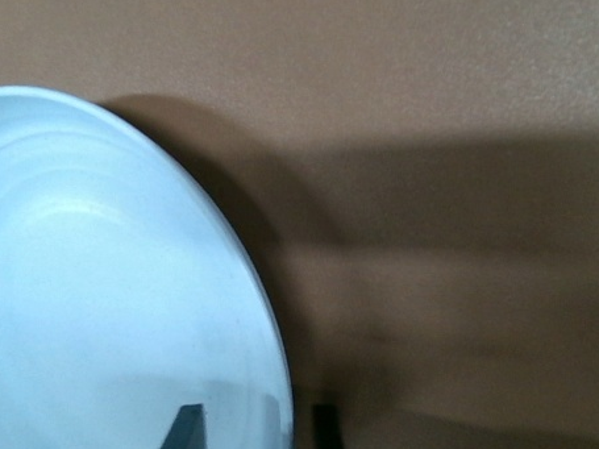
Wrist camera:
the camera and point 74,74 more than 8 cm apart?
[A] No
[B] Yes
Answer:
B
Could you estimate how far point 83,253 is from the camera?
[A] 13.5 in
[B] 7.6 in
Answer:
B
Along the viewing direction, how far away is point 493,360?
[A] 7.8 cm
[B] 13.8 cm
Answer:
B
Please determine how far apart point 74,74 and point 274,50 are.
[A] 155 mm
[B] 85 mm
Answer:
B
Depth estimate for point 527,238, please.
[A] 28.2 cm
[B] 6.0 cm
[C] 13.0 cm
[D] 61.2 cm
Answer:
C
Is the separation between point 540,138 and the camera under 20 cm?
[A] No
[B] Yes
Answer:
B
